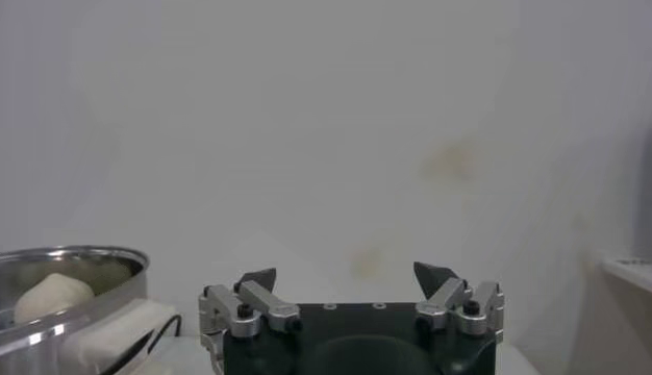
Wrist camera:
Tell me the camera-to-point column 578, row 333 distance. 23.0 inches, roughly.
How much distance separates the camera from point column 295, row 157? Somewhere near 22.8 inches.
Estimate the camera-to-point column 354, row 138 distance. Maybe 22.3 inches.
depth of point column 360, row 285 Somewhere near 23.7 inches.
